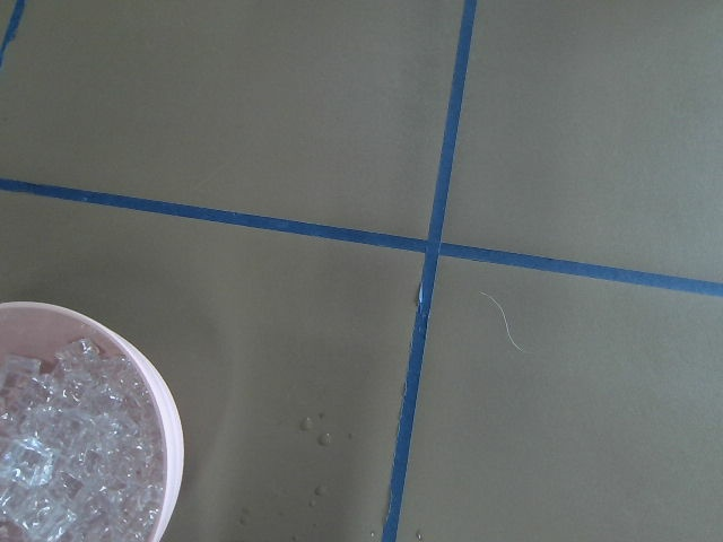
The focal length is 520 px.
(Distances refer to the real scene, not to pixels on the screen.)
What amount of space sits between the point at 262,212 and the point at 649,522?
365mm

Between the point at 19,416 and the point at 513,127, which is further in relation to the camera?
the point at 513,127

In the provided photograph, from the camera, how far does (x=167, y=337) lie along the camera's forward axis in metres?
0.409

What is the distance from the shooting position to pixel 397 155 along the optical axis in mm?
426

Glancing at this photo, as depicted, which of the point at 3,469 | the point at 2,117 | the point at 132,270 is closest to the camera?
the point at 3,469

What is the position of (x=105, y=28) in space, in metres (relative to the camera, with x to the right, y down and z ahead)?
(-0.229, -0.214, 0.464)

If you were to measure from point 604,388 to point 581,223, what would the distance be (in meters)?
0.127

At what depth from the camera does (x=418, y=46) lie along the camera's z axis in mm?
443

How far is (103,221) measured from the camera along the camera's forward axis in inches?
16.93

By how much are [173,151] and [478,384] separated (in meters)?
0.310

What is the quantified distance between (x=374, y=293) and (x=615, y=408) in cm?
19.5

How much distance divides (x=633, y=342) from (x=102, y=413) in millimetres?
385

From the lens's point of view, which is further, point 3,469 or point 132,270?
point 132,270

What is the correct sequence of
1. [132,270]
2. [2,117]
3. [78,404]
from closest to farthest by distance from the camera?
[78,404]
[132,270]
[2,117]

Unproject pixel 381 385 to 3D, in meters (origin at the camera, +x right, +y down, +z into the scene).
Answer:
(0.014, 0.088, 0.393)

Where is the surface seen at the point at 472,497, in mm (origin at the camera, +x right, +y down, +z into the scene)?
(79, 164, 375)

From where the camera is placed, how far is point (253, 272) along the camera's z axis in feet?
1.361

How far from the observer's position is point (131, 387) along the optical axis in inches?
14.41

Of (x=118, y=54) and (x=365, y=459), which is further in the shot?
(x=118, y=54)

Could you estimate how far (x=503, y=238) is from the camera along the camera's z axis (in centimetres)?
40.8

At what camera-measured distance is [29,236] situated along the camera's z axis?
431 mm

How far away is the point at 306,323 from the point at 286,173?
4.91 inches

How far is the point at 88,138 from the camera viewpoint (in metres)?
0.445
